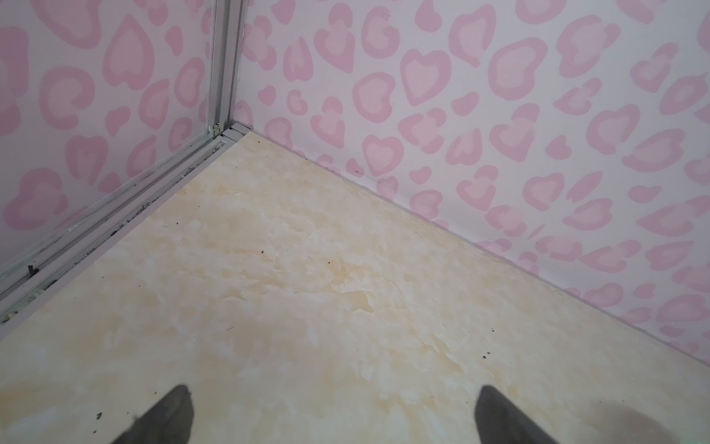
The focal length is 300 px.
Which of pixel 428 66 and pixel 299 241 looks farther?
pixel 428 66

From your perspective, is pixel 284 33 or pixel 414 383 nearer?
pixel 414 383

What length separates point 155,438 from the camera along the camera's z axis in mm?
70

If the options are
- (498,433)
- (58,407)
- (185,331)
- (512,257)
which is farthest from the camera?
(512,257)

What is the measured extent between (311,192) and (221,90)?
0.232 metres

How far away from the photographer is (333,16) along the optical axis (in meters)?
0.438

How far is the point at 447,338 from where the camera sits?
0.384 metres

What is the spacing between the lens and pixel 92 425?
194 mm

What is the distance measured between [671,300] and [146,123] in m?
0.914

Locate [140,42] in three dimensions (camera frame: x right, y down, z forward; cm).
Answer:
(-24.9, -19.4, 33.2)

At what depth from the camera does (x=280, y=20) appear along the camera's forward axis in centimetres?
45.3

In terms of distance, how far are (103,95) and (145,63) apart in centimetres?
6.8

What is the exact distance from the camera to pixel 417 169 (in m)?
0.538

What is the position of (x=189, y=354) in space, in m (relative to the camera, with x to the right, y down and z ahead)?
(-0.147, 0.110, 0.250)

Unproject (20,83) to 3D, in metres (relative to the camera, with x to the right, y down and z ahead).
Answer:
(-0.283, -0.110, 0.233)

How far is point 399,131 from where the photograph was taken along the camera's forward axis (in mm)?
509

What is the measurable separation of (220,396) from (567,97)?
0.544m

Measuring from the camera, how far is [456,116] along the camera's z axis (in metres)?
0.479

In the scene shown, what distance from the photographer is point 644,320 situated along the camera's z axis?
2.002 feet

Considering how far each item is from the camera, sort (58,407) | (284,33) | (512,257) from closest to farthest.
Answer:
(58,407) < (284,33) < (512,257)

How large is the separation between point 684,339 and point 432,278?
564 millimetres

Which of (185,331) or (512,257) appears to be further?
(512,257)

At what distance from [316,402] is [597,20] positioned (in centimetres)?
52.2
